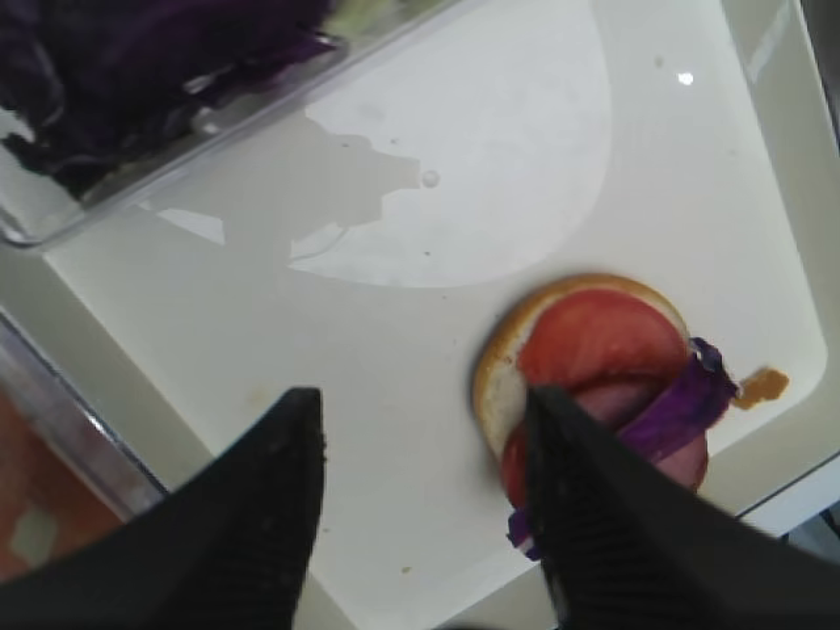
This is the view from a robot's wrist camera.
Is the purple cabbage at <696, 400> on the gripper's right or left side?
right
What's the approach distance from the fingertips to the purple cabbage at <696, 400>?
roughly 3.4 inches
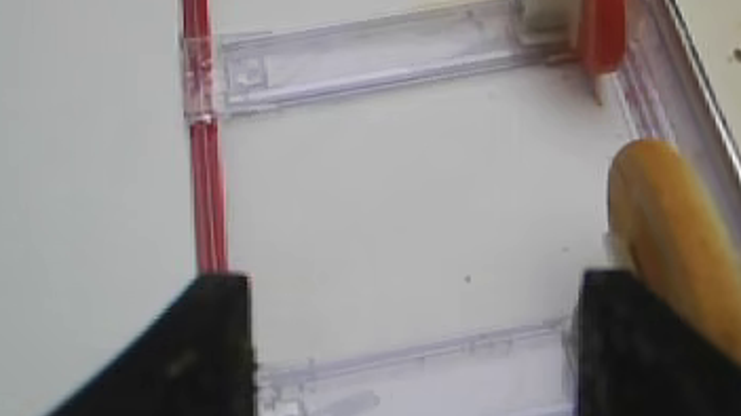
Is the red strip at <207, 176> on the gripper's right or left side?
left
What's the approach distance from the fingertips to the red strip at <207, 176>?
roughly 9.7 inches
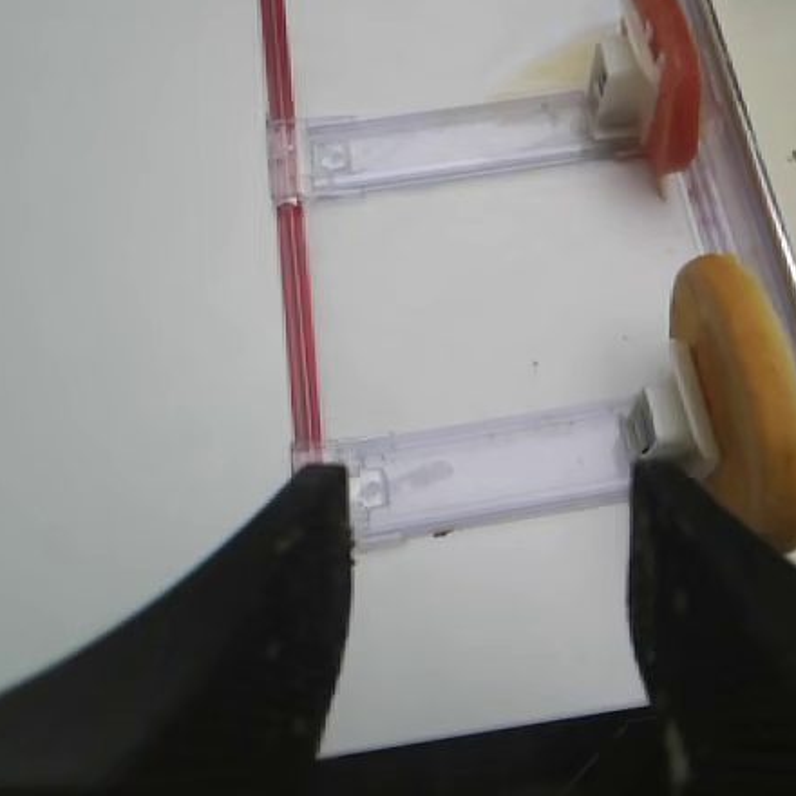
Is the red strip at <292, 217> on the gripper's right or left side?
left
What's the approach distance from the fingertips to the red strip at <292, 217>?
roughly 9.8 inches
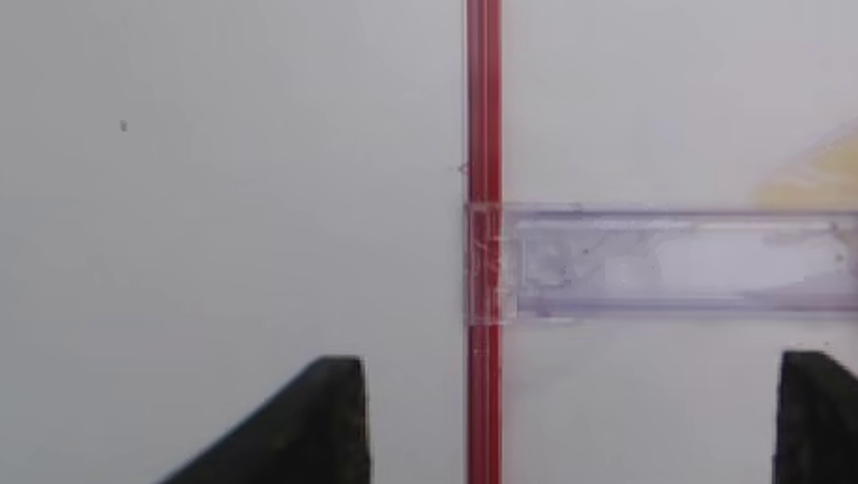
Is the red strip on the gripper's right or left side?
left
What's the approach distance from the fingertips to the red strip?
roughly 6.0 inches
